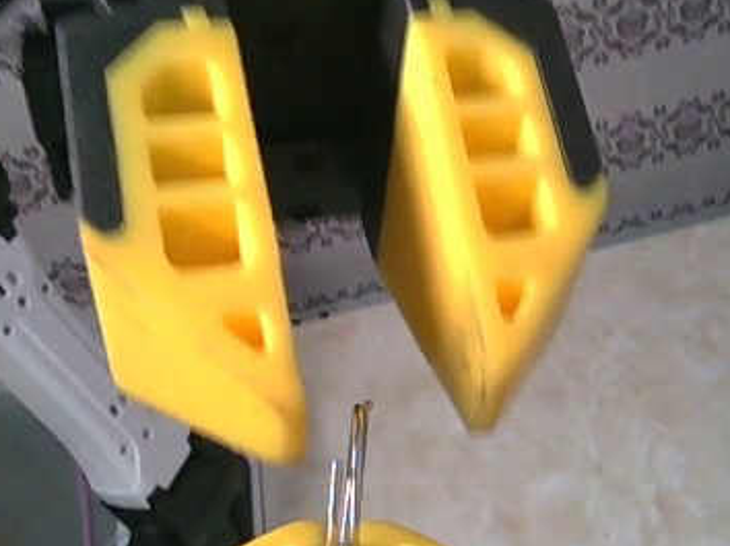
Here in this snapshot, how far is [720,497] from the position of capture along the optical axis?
61.2 centimetres

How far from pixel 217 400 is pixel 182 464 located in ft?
1.514

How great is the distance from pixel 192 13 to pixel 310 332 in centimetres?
70.6

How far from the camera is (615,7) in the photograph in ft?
2.428

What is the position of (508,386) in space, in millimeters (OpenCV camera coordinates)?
(20, 16, 113)

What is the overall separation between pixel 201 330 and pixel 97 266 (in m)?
0.016

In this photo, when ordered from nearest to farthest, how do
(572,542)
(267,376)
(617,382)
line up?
1. (267,376)
2. (572,542)
3. (617,382)

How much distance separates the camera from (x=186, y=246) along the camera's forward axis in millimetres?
116

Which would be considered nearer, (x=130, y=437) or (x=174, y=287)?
(x=174, y=287)

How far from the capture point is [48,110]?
0.499ft

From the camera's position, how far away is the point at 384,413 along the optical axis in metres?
0.732

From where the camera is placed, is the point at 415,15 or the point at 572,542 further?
the point at 572,542

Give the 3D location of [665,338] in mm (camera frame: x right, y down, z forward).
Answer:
(267, 59, 732)

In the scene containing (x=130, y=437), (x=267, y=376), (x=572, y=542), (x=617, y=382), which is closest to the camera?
(x=267, y=376)

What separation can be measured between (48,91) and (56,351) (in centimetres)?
35.1

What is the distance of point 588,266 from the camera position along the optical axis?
81.9cm

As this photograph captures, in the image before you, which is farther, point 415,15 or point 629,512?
point 629,512

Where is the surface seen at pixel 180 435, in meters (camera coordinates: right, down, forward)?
(-0.124, 0.109, 0.542)

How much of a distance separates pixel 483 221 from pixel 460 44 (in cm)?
3.0

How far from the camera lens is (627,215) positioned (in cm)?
90.4

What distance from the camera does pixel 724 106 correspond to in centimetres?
83.1

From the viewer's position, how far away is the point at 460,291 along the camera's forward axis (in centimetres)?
11.8

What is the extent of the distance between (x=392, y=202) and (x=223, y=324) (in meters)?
0.056
